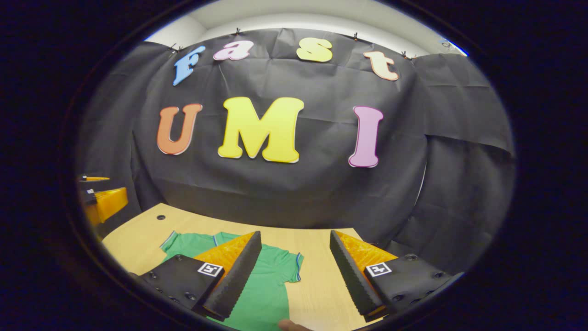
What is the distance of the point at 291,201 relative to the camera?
638mm

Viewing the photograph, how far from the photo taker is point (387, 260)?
0.07 m

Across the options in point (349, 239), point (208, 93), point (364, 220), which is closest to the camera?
point (349, 239)

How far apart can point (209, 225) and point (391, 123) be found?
1043mm

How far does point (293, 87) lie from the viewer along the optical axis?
582 millimetres

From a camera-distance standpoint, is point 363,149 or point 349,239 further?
point 363,149

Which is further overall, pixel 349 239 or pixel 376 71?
pixel 376 71

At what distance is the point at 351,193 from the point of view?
2.105 ft

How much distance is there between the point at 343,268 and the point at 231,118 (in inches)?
26.80

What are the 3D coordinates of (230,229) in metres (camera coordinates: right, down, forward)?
(-0.294, 0.310, 0.578)

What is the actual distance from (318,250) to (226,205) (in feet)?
1.54

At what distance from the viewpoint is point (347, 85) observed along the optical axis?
0.58 meters

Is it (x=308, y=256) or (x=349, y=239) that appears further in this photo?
(x=308, y=256)

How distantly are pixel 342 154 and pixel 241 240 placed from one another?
57.1 centimetres

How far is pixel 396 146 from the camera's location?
0.60 meters

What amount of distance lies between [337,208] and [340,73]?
0.78 meters

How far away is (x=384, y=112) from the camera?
58.1 centimetres

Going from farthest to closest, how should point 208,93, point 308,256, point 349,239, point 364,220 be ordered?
point 364,220, point 208,93, point 308,256, point 349,239

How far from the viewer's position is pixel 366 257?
0.08m

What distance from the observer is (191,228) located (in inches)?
19.64

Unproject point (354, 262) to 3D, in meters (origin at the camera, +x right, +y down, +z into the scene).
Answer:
(0.042, 0.073, 0.077)

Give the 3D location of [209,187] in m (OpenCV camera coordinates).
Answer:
(-0.398, 0.095, 0.601)

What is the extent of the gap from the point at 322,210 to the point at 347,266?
1.973ft
